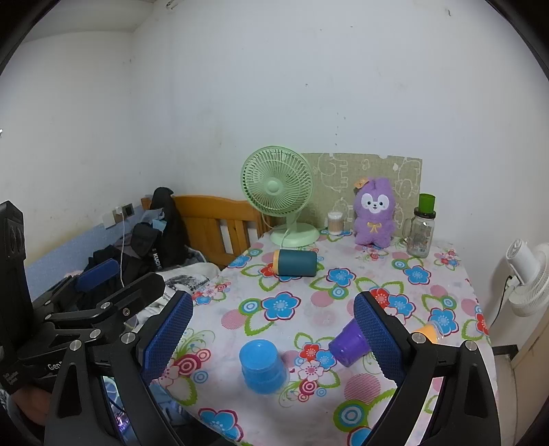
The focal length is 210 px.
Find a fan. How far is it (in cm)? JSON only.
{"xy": [275, 175], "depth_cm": 57.5}
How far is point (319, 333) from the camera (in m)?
0.365
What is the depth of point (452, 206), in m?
0.532
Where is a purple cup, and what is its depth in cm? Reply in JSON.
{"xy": [349, 345], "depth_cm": 27.3}
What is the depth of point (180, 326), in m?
0.092
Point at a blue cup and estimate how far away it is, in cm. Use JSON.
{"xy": [264, 371], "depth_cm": 23.4}
